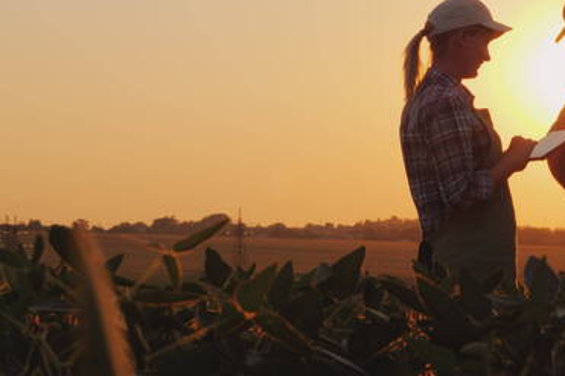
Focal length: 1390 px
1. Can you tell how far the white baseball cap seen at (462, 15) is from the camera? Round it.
about 4.9 m
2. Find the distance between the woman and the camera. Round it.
about 4.6 m
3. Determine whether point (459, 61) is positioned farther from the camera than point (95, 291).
yes
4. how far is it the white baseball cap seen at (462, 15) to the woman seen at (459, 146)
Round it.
about 0.5 m
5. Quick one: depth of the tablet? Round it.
about 4.4 m
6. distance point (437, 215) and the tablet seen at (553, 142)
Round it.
about 0.5 m
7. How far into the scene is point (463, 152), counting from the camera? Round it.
about 4.6 m
